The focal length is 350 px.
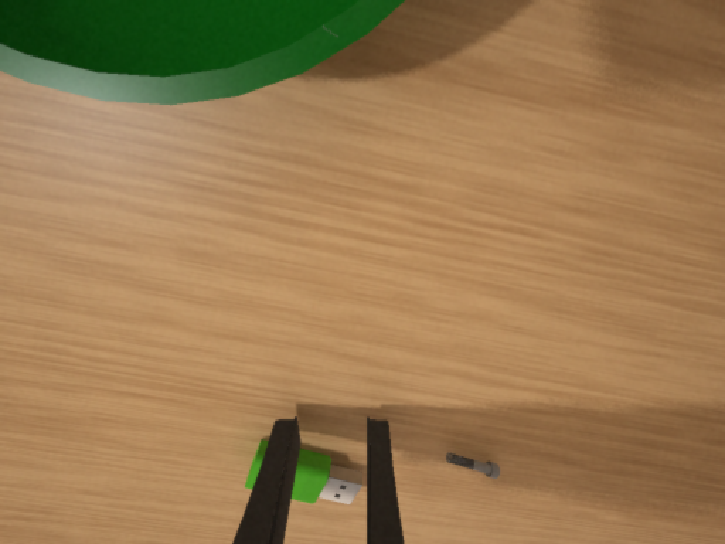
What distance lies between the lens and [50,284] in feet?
0.284

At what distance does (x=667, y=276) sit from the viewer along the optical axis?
83mm

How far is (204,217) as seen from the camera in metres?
0.078

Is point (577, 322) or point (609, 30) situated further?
point (577, 322)

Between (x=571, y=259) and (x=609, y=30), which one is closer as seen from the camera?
(x=609, y=30)

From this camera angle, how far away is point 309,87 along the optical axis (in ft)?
0.214

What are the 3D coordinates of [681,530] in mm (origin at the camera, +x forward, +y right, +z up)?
(135, 121, -98)

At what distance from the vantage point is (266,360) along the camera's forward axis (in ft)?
0.319

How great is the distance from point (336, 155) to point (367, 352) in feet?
0.169

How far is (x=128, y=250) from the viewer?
0.082 m

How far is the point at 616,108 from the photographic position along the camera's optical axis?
6.6 centimetres

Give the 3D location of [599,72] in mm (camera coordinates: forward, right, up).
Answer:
(63, 43, 36)

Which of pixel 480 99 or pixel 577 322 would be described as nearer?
pixel 480 99

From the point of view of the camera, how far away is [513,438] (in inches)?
4.37

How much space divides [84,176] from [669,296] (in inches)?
5.32

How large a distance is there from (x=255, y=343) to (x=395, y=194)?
2.12 inches
